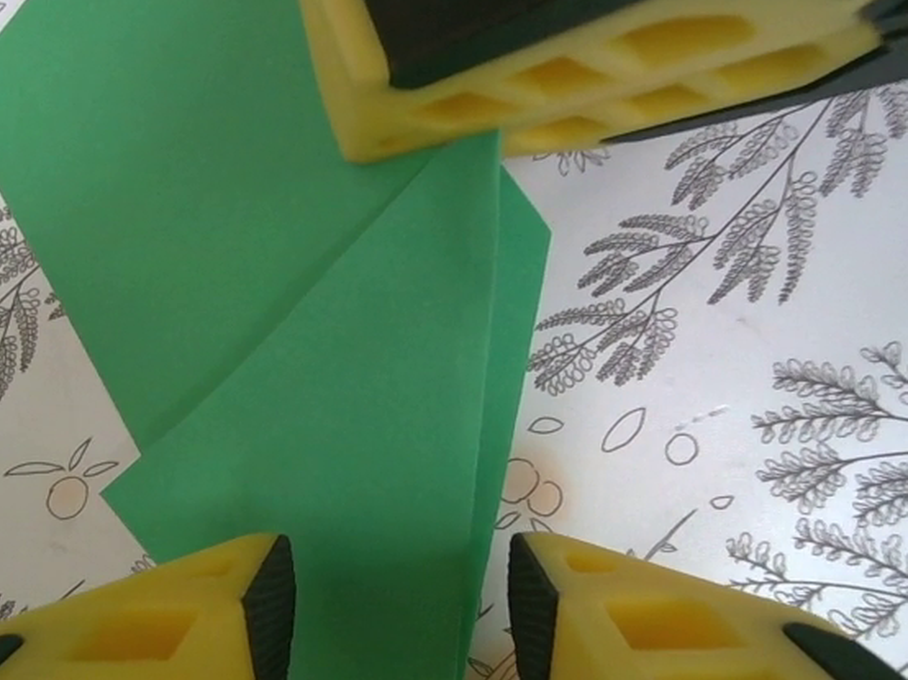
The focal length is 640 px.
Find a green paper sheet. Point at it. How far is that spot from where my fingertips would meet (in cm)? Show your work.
Where the fingertips would meet: at (401, 560), depth ≈ 9.4 cm
Green paper sheet: at (302, 321), depth ≈ 11.7 cm
Ahead = object depth - fingertip depth = 11.7 - 9.4 = 2.3 cm
Right of the fingertips ≈ -1.8 cm
Down from the fingertips ≈ -3.5 cm
Total distance = √(ahead² + right² + down²) = √(2.3² + (-1.8)² + (-3.5)²) = 4.6 cm
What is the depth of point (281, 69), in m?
0.14
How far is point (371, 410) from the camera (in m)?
0.11
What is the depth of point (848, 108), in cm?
13.4
